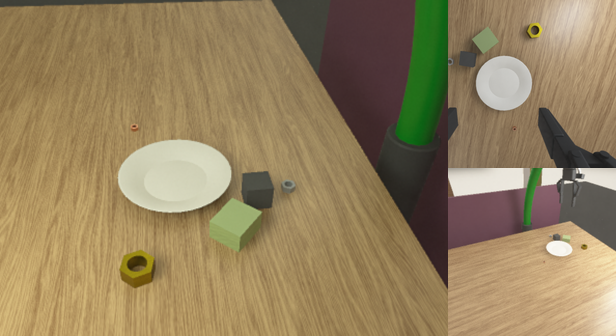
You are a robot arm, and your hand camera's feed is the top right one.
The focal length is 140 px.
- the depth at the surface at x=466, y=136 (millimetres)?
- Approximately 433 millimeters
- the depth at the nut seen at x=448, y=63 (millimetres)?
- Approximately 365 millimeters
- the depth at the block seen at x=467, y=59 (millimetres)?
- Approximately 346 millimeters
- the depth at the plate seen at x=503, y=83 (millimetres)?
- Approximately 421 millimeters
